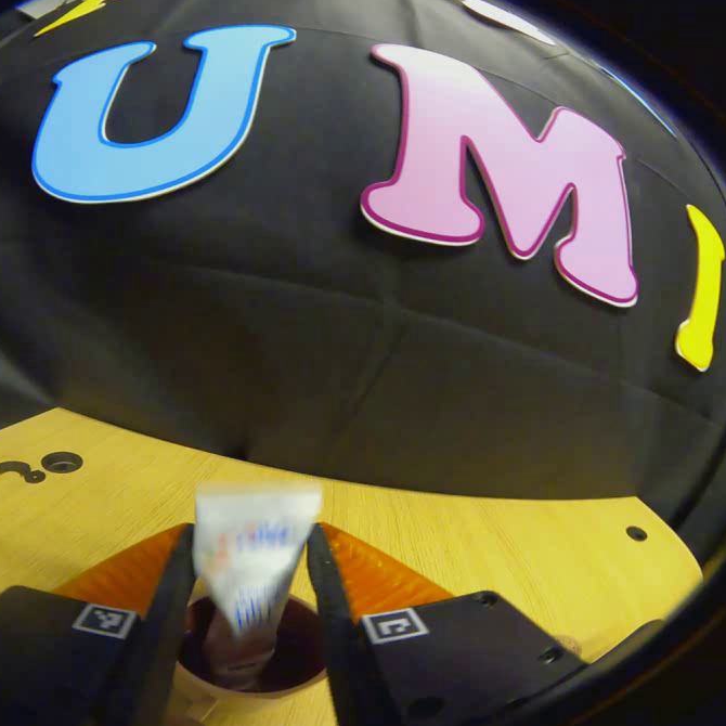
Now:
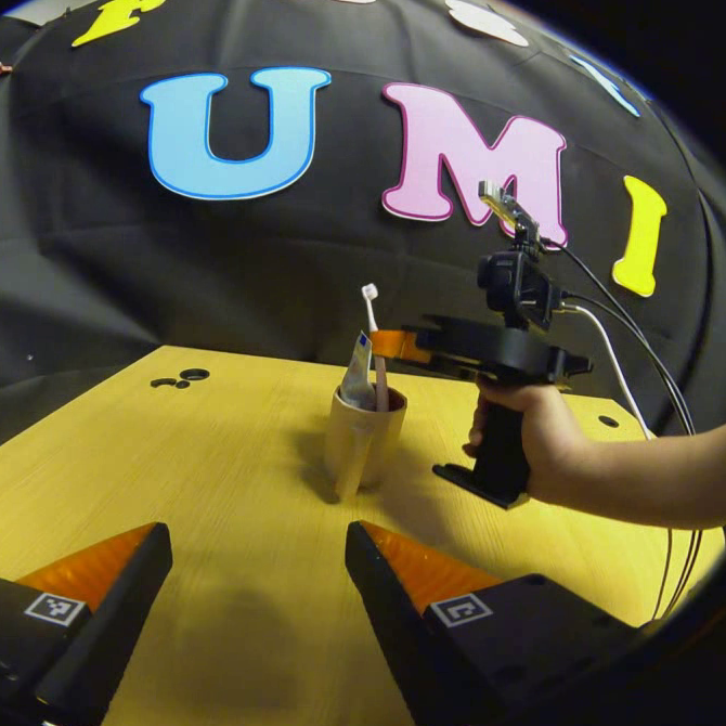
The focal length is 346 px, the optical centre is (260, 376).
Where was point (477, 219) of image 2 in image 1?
[521, 248]
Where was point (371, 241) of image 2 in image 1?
[340, 278]
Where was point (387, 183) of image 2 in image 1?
[373, 176]
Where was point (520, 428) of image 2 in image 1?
moved
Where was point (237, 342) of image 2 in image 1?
[143, 418]
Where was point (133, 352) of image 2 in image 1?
[18, 411]
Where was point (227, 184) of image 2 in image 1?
[116, 179]
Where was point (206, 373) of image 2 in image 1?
[79, 462]
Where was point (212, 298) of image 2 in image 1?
[98, 353]
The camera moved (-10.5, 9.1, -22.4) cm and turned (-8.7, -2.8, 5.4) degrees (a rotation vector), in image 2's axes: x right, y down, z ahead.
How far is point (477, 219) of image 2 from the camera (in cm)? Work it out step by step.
Same point in image 1: (521, 248)
Lens distortion: too large to triangulate
Depth ≈ 43.4 cm
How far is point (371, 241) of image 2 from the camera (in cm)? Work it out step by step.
Same point in image 1: (340, 278)
Lens distortion: too large to triangulate
Depth ≈ 50.8 cm
